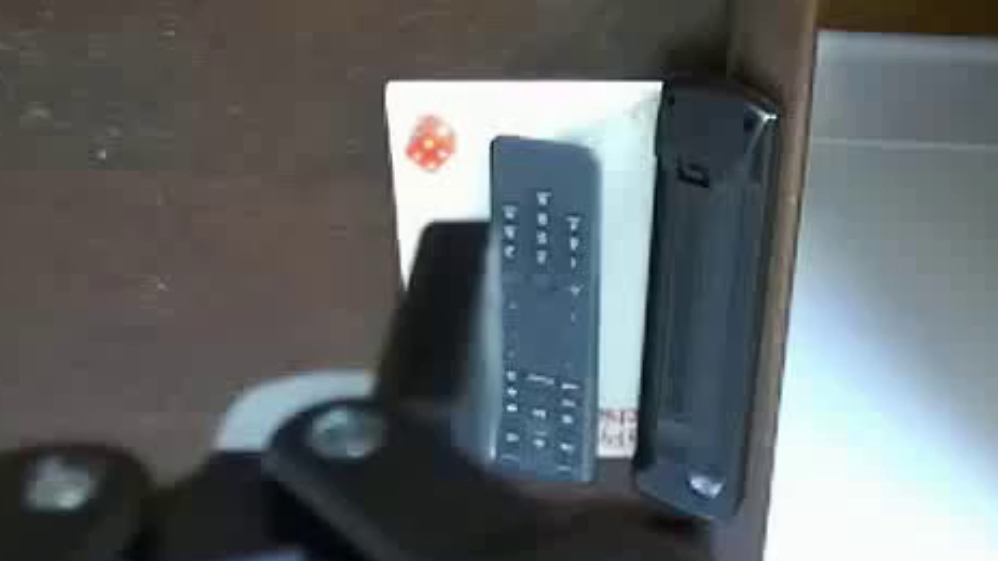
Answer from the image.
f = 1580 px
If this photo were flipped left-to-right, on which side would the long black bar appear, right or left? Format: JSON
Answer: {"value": "left"}
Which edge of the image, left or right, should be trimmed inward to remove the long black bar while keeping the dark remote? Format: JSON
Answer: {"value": "right"}
